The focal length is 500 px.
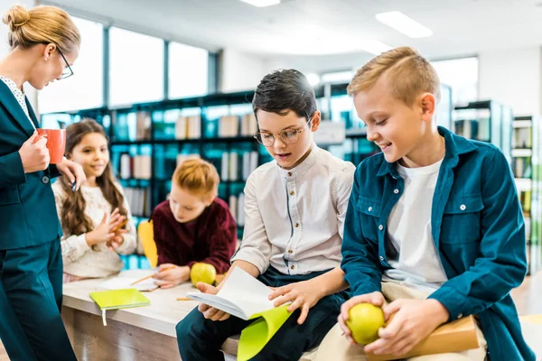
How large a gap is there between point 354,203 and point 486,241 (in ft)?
1.27

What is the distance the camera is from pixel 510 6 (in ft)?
21.0

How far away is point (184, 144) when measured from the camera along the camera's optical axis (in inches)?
226

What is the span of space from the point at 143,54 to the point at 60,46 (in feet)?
21.6

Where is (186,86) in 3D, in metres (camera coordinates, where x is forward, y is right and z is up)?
(8.70, -1.47, 1.65)

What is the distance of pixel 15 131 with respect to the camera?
5.32 ft

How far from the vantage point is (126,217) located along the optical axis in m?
2.38

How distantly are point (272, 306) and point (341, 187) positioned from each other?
50 cm

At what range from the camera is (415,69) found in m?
1.25

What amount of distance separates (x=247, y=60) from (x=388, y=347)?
359 inches

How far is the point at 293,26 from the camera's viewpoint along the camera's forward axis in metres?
7.76

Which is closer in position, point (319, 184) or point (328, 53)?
point (319, 184)

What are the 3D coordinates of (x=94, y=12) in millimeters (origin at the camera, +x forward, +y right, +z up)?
(6879, -2437, 2325)

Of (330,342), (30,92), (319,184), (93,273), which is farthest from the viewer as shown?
(30,92)

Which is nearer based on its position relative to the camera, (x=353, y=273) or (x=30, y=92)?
(x=353, y=273)

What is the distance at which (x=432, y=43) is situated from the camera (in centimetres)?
852

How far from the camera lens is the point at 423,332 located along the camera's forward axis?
3.61ft

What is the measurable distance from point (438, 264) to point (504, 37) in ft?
25.6

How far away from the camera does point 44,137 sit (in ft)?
5.37

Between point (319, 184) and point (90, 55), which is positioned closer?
point (319, 184)

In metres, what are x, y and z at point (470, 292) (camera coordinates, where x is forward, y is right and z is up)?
(1.14, 0.45, -0.26)

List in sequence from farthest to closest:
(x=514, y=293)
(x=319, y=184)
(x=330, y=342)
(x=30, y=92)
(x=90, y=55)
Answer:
(x=90, y=55) → (x=30, y=92) → (x=514, y=293) → (x=319, y=184) → (x=330, y=342)

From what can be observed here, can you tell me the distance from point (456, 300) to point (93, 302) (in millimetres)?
1333
